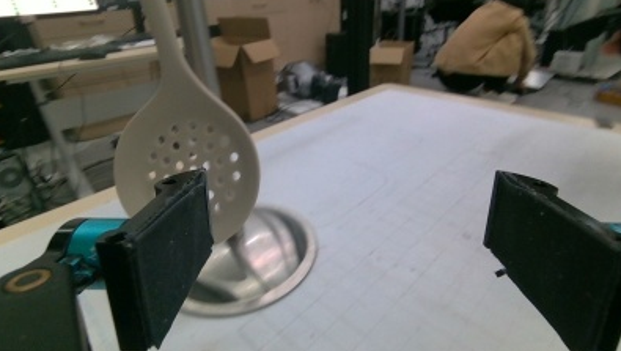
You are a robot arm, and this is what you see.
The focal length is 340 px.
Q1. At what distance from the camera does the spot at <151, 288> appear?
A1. 6.4 cm.

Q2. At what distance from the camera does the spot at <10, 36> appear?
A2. 152.8 cm.

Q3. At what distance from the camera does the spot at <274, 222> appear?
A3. 35.3 cm.

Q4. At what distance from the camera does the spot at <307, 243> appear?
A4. 32.7 cm.

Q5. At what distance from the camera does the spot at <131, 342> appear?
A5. 6.3 cm.

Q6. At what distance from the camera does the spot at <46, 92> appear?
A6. 157.1 cm.

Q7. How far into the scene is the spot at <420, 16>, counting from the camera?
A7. 355.5 cm.

